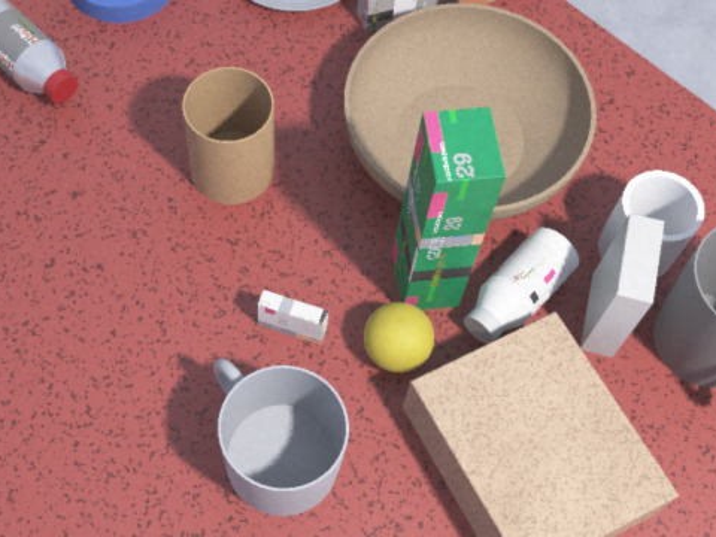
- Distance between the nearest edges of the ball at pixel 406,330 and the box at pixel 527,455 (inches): 0.7
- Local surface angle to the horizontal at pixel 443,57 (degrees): 34
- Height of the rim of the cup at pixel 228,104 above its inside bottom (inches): 3.7
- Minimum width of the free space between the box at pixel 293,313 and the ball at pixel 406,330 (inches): 1.2
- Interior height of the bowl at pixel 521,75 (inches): 2.2
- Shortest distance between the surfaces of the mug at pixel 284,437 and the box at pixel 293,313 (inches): 2.2
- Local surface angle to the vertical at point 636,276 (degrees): 90
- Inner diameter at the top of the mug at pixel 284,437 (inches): 3.6
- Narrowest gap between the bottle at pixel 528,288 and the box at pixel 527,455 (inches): 0.4
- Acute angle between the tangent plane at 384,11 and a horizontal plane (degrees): 90
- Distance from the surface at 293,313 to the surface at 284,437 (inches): 3.9
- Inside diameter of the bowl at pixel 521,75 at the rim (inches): 8.2
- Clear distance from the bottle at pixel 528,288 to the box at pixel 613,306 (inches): 0.7
